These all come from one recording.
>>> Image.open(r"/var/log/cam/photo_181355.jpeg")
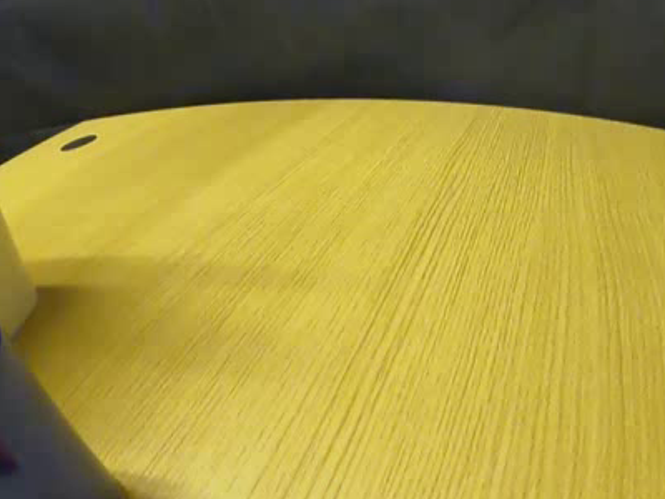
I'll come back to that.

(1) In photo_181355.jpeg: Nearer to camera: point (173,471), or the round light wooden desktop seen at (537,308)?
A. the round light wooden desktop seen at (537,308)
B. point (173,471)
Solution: B. point (173,471)
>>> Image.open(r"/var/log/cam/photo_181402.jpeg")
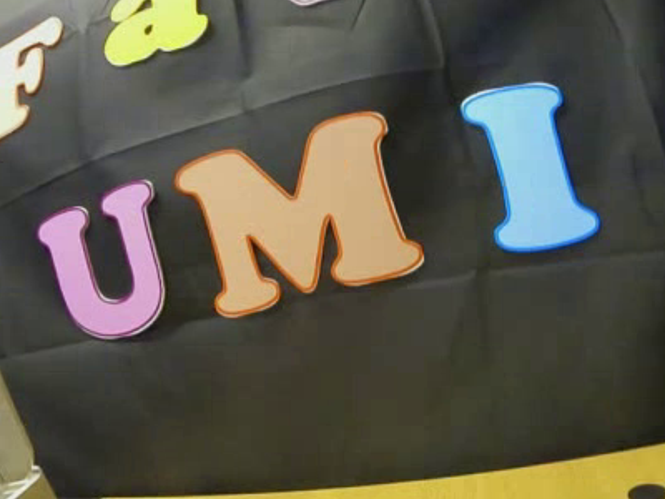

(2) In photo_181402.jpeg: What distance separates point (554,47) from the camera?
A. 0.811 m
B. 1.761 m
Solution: A. 0.811 m
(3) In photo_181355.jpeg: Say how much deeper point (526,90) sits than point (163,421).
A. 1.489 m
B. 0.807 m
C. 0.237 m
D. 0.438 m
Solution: D. 0.438 m
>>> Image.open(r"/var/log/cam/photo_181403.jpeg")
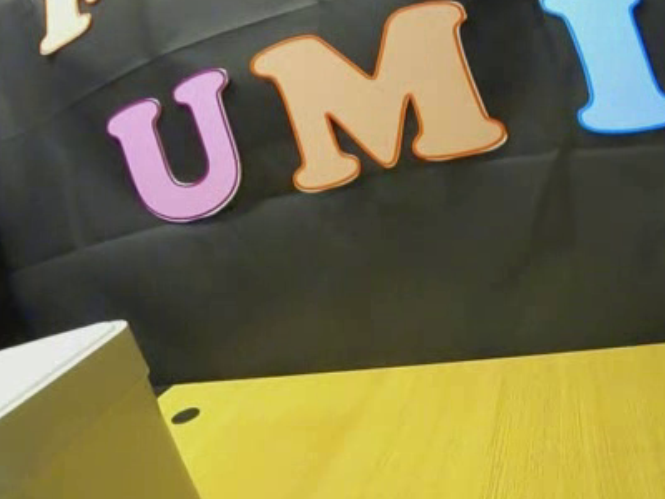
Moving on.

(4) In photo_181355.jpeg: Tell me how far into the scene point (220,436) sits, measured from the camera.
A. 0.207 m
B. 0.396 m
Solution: A. 0.207 m
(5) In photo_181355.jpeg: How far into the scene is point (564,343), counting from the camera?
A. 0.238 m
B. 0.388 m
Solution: A. 0.238 m
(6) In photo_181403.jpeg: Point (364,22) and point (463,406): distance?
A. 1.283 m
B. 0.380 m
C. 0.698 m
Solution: C. 0.698 m
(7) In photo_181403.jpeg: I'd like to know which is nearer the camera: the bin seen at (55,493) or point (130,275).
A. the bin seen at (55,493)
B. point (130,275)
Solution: A. the bin seen at (55,493)
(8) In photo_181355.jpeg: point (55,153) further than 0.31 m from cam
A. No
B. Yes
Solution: B. Yes
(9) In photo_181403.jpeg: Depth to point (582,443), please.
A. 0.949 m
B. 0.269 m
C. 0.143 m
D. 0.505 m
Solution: D. 0.505 m
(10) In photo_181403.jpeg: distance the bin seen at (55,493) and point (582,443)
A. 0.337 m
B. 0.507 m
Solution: B. 0.507 m
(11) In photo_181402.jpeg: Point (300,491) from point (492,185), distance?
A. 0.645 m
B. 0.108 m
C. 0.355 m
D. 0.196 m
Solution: A. 0.645 m
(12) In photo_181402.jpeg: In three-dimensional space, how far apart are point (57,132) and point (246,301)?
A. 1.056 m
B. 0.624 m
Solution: B. 0.624 m
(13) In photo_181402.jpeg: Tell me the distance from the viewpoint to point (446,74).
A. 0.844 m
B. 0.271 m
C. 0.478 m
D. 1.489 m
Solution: A. 0.844 m
